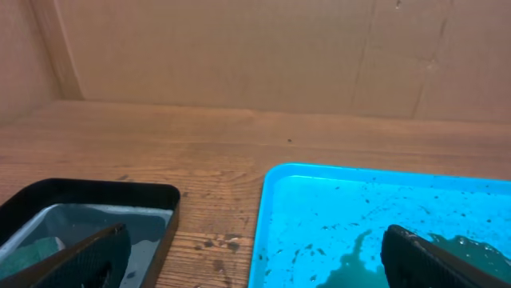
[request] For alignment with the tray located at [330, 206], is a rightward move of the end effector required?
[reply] yes
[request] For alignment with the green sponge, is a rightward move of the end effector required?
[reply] no
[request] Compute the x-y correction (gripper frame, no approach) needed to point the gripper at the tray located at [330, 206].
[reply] Go 9.8 cm to the right and 14.8 cm down.
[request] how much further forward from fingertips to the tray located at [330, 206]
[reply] 19.6 cm or so.
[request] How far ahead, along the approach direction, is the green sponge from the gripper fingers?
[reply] Estimated 9.8 cm.
